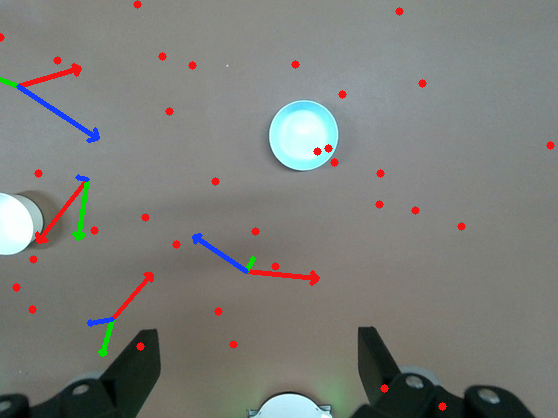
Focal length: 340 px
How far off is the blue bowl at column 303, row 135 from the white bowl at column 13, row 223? 55.8 cm
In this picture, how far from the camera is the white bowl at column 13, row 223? 61.5 cm
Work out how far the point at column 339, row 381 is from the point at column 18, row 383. 71.2 cm
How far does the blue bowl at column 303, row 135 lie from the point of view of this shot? 62.0 cm
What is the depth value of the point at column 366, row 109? 61.5 cm
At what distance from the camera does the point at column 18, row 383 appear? 74.7 cm
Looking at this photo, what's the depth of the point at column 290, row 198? 65.1 cm
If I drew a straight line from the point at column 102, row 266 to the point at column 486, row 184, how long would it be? 77.7 cm
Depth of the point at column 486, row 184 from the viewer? 63.6 cm
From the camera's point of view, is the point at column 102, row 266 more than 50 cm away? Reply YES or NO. YES
